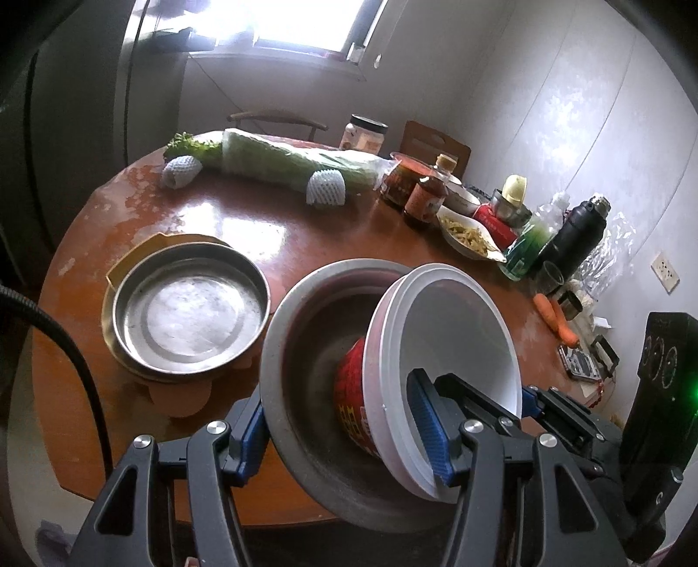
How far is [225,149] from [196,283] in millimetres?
281

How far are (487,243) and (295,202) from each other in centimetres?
42.1

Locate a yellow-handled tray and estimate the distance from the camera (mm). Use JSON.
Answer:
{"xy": [192, 310], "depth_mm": 203}

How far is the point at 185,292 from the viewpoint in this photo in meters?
0.211

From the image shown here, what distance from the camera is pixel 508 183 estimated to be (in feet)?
1.615

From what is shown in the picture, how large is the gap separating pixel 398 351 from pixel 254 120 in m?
1.398

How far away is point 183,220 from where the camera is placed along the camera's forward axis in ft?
1.004

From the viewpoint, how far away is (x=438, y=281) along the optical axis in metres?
0.118

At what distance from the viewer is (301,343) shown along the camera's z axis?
12.1 centimetres

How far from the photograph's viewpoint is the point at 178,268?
220 mm

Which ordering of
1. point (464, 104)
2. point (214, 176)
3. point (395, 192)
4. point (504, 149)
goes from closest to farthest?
point (214, 176), point (395, 192), point (504, 149), point (464, 104)

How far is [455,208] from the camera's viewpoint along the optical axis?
606 millimetres

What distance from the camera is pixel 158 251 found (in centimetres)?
20.2

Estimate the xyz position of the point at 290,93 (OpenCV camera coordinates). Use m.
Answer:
(-0.281, -1.055, 1.004)

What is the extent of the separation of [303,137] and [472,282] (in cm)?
137.9

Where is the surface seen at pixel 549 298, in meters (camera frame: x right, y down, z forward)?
(0.465, -0.014, 0.485)

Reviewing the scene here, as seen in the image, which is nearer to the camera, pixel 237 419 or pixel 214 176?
pixel 237 419

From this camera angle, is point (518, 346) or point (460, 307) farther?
point (518, 346)
